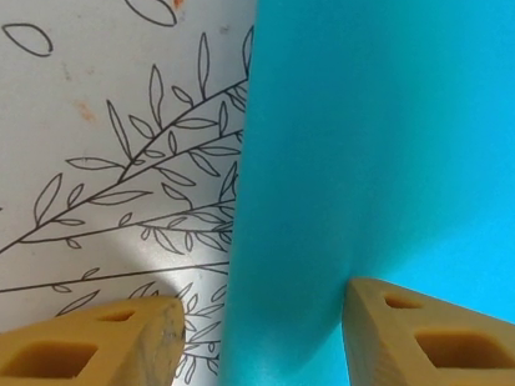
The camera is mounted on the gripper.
the thin turquoise-blue paper sheet @ column 450, row 65 from gripper fingertips: 56 mm
